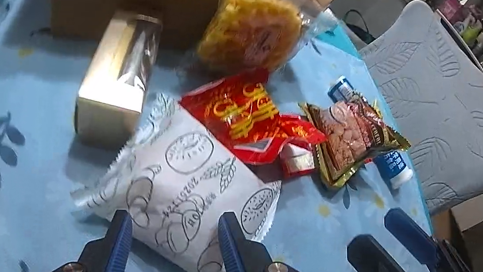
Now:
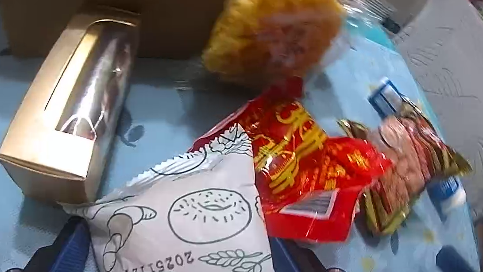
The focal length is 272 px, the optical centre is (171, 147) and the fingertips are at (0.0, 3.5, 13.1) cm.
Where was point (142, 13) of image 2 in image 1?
[161, 12]
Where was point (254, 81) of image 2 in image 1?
[233, 69]
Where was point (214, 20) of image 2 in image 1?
[208, 21]
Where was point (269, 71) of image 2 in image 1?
[244, 62]
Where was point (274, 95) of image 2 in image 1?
[244, 77]
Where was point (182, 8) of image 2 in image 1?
[188, 12]
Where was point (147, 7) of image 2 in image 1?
[164, 8]
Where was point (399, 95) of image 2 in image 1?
[352, 89]
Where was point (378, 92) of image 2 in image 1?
[335, 88]
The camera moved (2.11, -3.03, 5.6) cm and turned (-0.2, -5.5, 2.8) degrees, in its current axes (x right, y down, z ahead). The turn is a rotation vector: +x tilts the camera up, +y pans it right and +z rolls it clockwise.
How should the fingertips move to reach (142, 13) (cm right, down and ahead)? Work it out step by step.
Same point in image 1: (161, 12)
Lens distortion: noticeable, but triangulation still works here
Without the rotation = (161, 12) rotated by (0.2, 5.5, -2.8) degrees = (181, 11)
Disparity in x = 181 - 142 = 39 px
Pixels from centre = 181 - 171 = 10 px
Depth = (focal length * move right - pixels from centre * move ahead) / disparity = (272 * 2.11 - 10 * 5.6) / 39 = (573.92 - 56) / 39 = 517.92 / 39 = 13.3 cm
Right of the camera ~ -1.6 cm
Down from the camera ~ -7.2 cm
From the fingertips = (right, down, depth) - fingertips = (-1.6, -7.2, 13.3) - (0.0, 3.5, 13.1) = (-1.6, -10.7, 0.2) cm
Would the fingertips close on that exact spot? no
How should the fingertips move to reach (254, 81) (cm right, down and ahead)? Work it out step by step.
Same point in image 1: (233, 69)
Lens distortion: too large to triangulate
Depth ~ 14.6 cm
Right of the camera ~ 4.7 cm
Down from the camera ~ -3.7 cm
From the fingertips = (right, down, depth) - fingertips = (4.7, -3.7, 14.6) - (0.0, 3.5, 13.1) = (4.7, -7.2, 1.5) cm
Would the fingertips close on that exact spot? no
